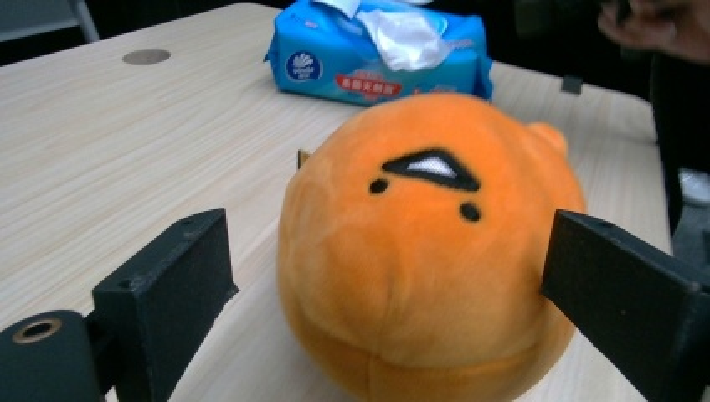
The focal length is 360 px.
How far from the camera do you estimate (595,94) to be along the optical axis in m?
0.406

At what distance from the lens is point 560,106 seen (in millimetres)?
377

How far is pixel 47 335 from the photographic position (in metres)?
0.052

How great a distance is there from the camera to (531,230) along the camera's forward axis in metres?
0.096

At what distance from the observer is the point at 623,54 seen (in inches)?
11.24

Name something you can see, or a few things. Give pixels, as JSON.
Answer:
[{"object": "plush", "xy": [427, 243]}]

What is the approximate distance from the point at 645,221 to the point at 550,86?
0.219 meters

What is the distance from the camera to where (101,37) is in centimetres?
174.5

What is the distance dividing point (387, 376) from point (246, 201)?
0.589 feet

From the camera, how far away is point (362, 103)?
344mm

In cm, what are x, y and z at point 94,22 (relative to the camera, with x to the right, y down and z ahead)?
(-121.5, -83.3, 168.1)

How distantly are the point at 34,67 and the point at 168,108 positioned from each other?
17.6cm

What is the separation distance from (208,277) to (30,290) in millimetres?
178

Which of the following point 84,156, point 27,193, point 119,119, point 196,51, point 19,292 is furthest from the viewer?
point 196,51

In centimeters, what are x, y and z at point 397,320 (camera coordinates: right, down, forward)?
(1.0, 2.7, 8.2)

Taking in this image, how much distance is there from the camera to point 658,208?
0.868 ft

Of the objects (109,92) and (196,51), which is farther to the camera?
(196,51)

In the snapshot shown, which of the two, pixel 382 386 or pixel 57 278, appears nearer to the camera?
pixel 382 386
